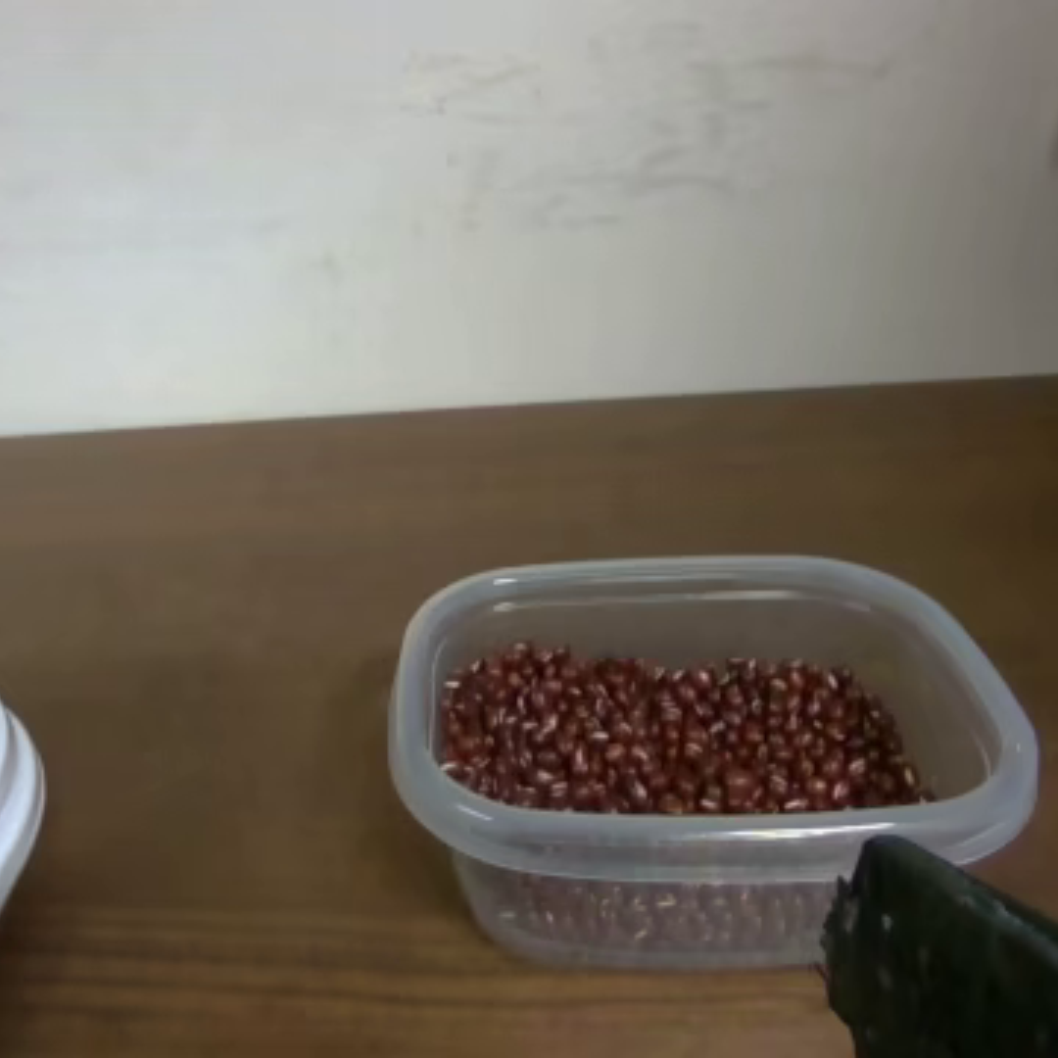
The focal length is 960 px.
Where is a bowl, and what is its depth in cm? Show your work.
Location: (598, 891)
Opposite edges: (392, 770), (1035, 755)
Span in pixels = sqrt((1035 - 392)**2 + (770 - 755)**2) = 643 px
True span ~ 15.6 cm
Depth = focal length * true span / span in pixels = 960 * 15.6 / 643 = 23.3 cm
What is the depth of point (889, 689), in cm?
28.9
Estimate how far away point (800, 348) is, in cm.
59.2
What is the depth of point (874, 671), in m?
0.29
